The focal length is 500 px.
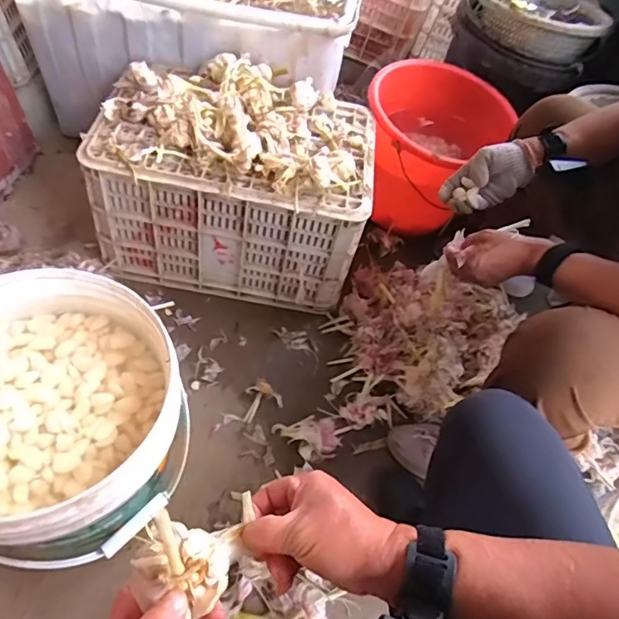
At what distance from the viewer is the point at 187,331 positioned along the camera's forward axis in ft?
3.280

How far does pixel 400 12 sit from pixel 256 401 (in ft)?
3.548

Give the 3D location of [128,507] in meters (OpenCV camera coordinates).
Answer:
(-0.229, 0.251, 0.633)

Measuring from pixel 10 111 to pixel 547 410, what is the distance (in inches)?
47.16

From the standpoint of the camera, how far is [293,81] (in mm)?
1017

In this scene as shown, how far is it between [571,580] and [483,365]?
2.260 feet

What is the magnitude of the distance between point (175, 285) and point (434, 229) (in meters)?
0.596

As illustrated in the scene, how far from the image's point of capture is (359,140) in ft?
3.131

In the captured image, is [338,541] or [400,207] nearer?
[338,541]

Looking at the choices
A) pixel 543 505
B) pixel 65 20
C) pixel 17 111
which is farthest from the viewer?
pixel 17 111

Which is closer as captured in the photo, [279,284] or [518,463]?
[518,463]

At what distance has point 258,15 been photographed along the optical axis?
0.898m

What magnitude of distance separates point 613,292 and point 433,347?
406 millimetres

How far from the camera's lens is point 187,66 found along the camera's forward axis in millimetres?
1017

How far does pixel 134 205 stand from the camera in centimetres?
89.8

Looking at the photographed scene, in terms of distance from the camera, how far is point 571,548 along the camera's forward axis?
0.370 m

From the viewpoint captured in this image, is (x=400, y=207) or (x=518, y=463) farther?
(x=400, y=207)

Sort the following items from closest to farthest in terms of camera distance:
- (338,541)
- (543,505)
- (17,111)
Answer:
(338,541), (543,505), (17,111)

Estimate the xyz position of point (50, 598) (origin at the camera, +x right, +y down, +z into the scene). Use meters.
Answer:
(-0.373, 0.416, 0.718)

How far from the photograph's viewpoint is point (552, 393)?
1.900 ft

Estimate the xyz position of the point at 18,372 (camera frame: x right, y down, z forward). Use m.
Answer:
(-0.358, 0.077, 0.615)

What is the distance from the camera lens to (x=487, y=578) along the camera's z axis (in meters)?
0.357

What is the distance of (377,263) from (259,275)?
0.957ft
